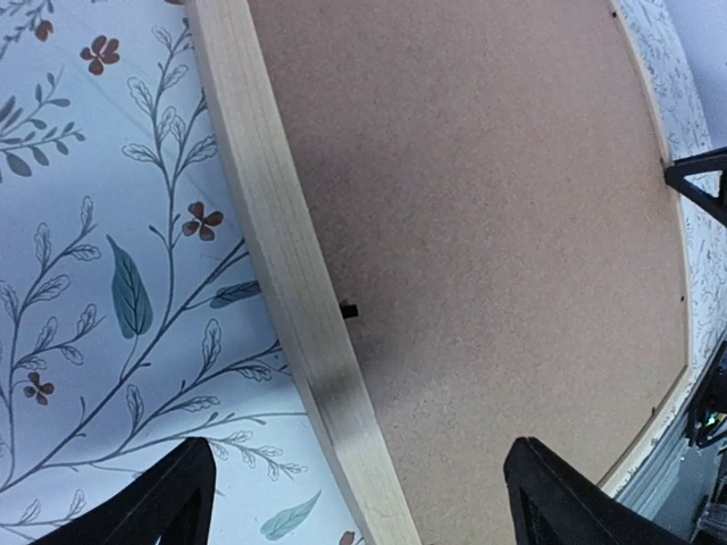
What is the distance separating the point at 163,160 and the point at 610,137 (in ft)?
0.891

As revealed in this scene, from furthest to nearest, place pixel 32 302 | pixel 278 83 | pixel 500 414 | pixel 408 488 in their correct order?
pixel 500 414 → pixel 408 488 → pixel 278 83 → pixel 32 302

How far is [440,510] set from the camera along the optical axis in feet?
0.525

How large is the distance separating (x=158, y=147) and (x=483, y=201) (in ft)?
0.452

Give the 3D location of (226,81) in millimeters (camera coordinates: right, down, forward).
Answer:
(-44, -61, 112)

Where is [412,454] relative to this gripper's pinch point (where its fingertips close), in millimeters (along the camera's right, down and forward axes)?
(22, 29, 60)

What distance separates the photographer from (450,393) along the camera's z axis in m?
0.161

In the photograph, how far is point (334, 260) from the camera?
0.461 ft

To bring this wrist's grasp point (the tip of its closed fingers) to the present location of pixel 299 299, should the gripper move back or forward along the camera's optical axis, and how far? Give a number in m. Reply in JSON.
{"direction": "forward", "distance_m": 0.028}

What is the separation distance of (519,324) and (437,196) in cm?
7.6

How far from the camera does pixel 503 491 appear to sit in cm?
17.8

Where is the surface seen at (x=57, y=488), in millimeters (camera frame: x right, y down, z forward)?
(-115, 84, 99)

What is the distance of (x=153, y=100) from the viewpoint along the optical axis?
4.66 inches

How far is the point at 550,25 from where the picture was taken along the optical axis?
20.3 cm

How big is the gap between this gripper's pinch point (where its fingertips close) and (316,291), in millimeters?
55

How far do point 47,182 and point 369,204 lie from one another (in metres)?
0.121

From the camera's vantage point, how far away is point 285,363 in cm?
13.9

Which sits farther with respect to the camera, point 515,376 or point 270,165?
point 515,376

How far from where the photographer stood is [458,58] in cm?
16.7

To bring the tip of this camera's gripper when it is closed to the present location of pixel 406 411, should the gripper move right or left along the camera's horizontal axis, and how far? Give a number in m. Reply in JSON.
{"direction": "right", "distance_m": 0.019}

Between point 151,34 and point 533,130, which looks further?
point 533,130

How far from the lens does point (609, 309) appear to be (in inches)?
8.52

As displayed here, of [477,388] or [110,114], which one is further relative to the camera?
[477,388]

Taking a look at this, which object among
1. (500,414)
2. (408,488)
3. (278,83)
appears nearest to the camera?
(278,83)

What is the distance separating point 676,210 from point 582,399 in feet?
0.722

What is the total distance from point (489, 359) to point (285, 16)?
6.88 inches

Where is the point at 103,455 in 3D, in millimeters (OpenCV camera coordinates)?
(-93, 69, 108)
